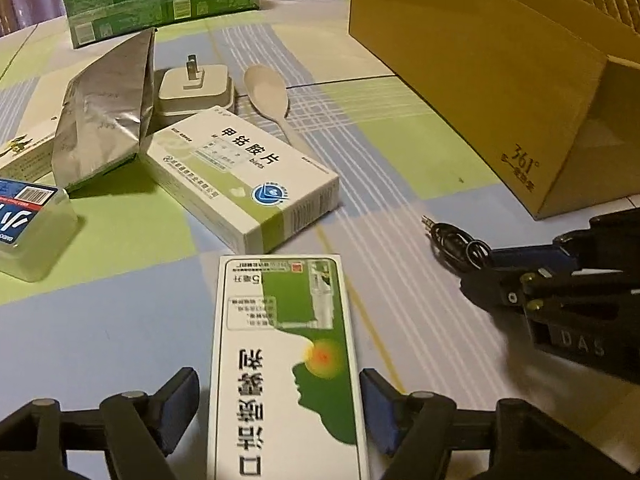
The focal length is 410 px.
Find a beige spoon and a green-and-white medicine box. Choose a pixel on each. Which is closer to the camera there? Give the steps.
Beige spoon: pixel (268, 92), depth: about 32.2 cm
Green-and-white medicine box: pixel (288, 361), depth: about 15.0 cm
Comparison: 15.0 < 32.2
Closer: green-and-white medicine box
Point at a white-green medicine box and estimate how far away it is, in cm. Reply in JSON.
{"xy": [241, 178], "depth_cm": 23.0}
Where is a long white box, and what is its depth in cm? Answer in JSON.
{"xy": [3, 158], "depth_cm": 25.2}
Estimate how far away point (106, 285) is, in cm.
21.5
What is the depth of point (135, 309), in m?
0.206
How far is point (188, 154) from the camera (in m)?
0.244
